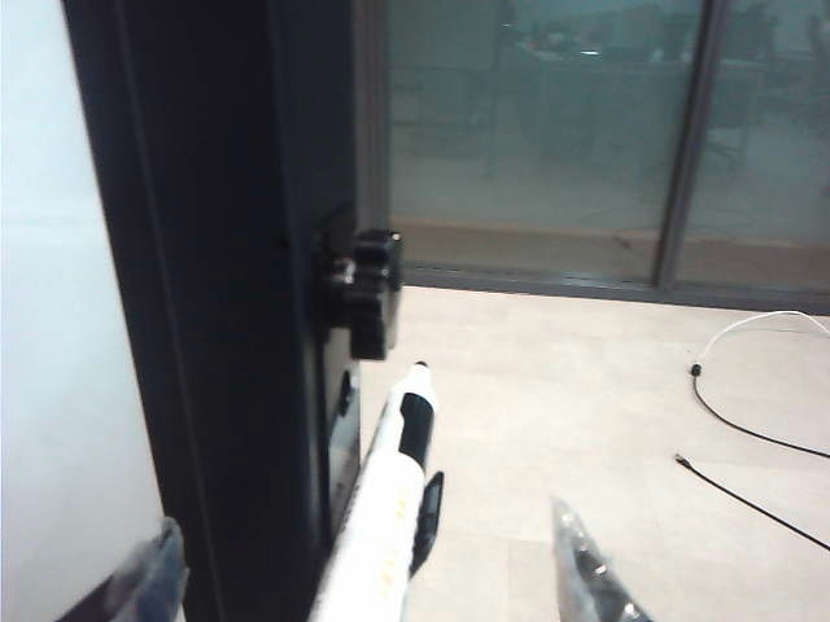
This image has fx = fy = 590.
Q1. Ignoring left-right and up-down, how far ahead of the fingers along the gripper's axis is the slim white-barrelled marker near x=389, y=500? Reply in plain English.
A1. 0.018 m or so.

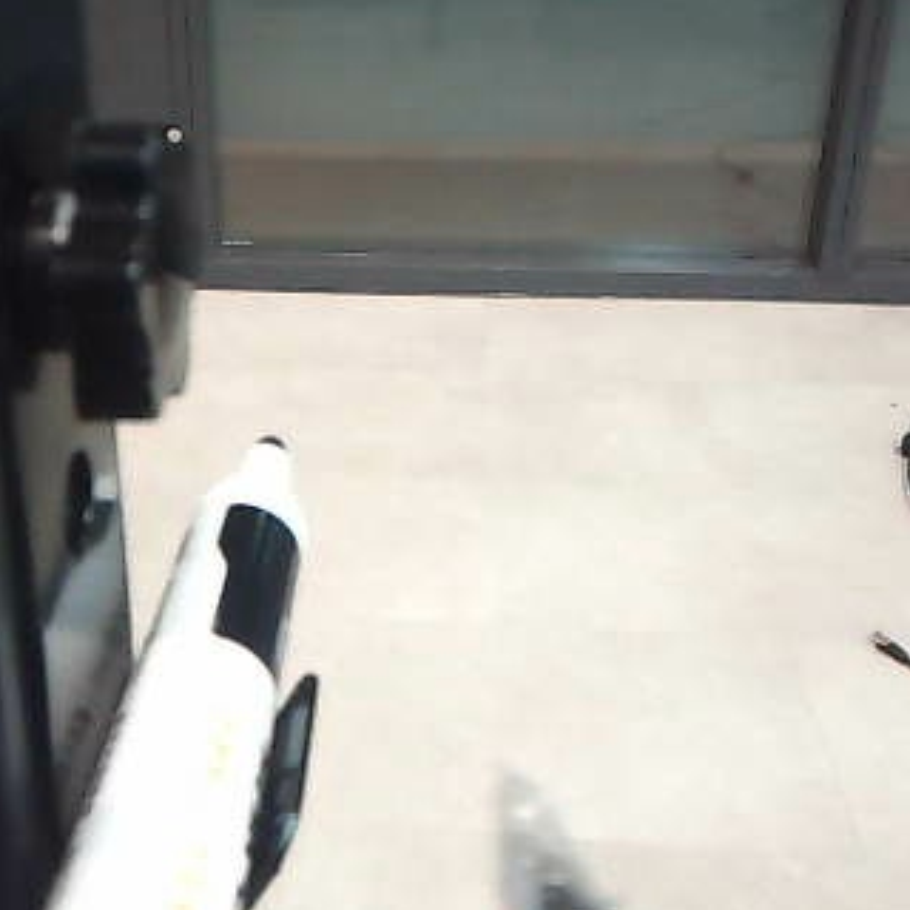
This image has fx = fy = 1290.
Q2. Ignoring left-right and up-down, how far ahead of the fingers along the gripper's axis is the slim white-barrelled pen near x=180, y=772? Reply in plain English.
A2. 0.013 m or so.

